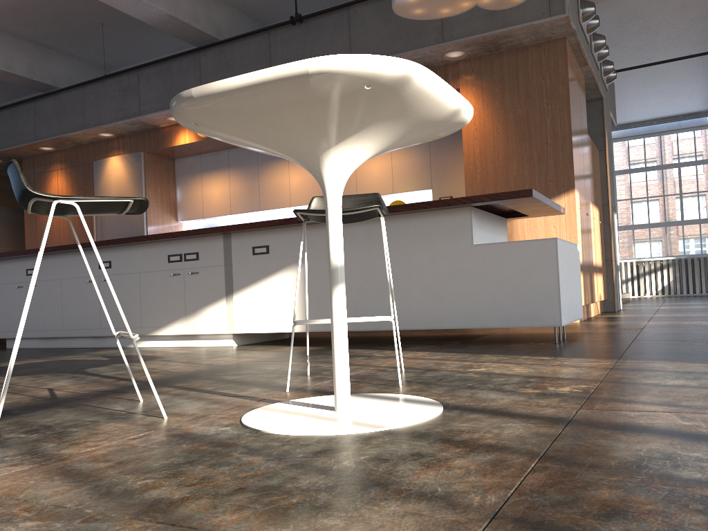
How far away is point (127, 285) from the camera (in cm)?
543

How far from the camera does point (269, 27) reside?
6607mm

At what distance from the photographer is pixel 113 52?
28.4ft

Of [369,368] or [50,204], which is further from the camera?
[369,368]

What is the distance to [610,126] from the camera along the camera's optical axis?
8.30m

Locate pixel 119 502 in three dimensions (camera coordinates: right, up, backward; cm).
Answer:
(-48, -42, -114)

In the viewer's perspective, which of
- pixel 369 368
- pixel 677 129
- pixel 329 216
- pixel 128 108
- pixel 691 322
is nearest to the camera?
pixel 329 216

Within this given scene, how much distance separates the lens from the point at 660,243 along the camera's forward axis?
45.6 ft

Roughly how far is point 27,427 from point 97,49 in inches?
318

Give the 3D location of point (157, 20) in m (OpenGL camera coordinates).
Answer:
(-2.42, 2.82, -6.68)

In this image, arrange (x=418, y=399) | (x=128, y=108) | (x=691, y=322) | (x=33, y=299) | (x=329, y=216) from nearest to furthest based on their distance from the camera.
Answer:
(x=329, y=216) < (x=418, y=399) < (x=691, y=322) < (x=33, y=299) < (x=128, y=108)

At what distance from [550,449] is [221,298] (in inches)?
156

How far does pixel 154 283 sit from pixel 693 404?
14.9 feet

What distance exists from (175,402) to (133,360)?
207cm

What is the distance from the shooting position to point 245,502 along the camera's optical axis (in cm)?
110

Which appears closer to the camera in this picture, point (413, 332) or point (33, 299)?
point (413, 332)

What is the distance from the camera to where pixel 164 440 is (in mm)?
1638

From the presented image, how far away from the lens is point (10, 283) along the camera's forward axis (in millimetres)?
6164

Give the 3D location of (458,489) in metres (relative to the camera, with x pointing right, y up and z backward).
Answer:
(0.14, -0.38, -1.12)

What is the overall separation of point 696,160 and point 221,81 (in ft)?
46.7

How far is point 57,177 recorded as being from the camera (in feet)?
29.6

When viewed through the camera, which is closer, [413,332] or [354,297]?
[354,297]

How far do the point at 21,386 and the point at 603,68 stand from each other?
7173 mm
